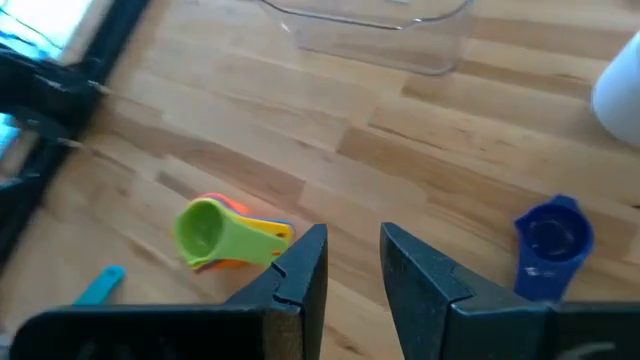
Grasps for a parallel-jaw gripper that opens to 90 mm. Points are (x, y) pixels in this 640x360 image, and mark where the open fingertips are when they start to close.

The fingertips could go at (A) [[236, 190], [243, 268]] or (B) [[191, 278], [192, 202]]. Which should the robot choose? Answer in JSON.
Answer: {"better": "A", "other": "slips"}

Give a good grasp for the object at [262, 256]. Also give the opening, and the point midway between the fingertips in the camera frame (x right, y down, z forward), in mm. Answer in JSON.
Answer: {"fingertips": [[236, 190], [242, 268]], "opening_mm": 90, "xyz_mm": [-98, 53, 367]}

